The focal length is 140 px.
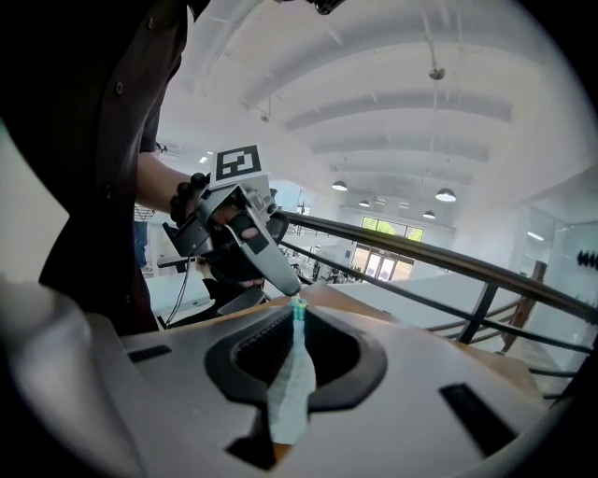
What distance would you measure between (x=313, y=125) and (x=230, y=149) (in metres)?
4.51

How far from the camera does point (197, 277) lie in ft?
2.37

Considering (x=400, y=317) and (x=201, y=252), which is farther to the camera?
(x=400, y=317)

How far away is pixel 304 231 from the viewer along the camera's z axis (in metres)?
6.53

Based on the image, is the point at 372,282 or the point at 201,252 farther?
the point at 372,282

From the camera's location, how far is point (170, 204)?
5.67 inches

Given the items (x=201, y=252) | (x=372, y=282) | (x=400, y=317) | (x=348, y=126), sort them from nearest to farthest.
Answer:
1. (x=201, y=252)
2. (x=372, y=282)
3. (x=400, y=317)
4. (x=348, y=126)

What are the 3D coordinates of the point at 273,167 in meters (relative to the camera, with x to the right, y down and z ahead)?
(-0.914, -2.437, 4.682)

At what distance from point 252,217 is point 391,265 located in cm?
784.2

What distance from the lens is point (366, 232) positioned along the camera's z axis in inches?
24.94

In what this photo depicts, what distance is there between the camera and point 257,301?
544 millimetres

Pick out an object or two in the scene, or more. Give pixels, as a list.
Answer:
- pouch (292,383)

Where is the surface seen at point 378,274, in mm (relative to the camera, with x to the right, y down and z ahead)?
(4108, 1973, 6520)

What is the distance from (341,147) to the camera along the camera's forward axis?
4.06 meters

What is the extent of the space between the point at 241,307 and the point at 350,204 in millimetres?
6860

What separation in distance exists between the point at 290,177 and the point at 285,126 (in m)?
1.91

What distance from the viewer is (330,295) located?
1.723 feet

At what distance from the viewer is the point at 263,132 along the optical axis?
3.61m
